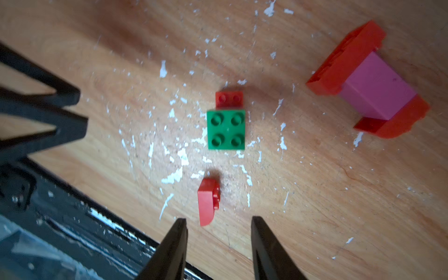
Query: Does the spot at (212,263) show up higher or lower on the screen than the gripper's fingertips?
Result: The spot at (212,263) is lower in the image.
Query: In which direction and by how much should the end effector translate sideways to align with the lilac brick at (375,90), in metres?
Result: Looks like 0.150 m to the right.
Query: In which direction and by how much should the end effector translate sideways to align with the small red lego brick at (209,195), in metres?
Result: Looks like 0.014 m to the left.
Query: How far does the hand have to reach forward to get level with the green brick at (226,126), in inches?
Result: Something like 2.2 in.
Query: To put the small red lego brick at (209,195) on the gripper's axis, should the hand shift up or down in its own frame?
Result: The gripper should go down.
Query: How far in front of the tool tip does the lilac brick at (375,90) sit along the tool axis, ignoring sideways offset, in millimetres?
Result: 93 mm.
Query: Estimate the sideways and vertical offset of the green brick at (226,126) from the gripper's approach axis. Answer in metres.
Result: The gripper should go 0.005 m to the right and 0.037 m up.
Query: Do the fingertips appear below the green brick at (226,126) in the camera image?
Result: Yes.
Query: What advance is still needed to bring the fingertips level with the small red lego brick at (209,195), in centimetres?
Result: Around 8.2 cm to go.
